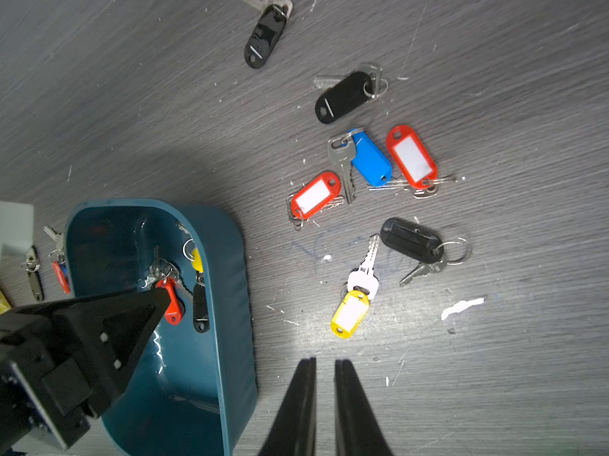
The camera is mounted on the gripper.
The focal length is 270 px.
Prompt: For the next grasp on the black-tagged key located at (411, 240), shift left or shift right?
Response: Right.

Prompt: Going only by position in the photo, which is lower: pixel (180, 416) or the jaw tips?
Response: Pixel (180, 416).

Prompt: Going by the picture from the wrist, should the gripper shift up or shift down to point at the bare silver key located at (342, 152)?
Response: Up.

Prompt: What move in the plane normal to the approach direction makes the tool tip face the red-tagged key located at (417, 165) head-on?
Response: Right 61 millimetres, up 33 millimetres.

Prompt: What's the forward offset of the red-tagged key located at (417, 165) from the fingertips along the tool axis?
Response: 132 millimetres.

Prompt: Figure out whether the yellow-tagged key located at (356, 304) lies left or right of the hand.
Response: Right.

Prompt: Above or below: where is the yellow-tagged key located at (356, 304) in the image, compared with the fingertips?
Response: Above.

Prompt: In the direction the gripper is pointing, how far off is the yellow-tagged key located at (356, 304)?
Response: 114 millimetres.

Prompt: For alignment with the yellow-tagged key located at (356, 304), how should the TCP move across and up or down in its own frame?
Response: Right 19 millimetres, down 78 millimetres.

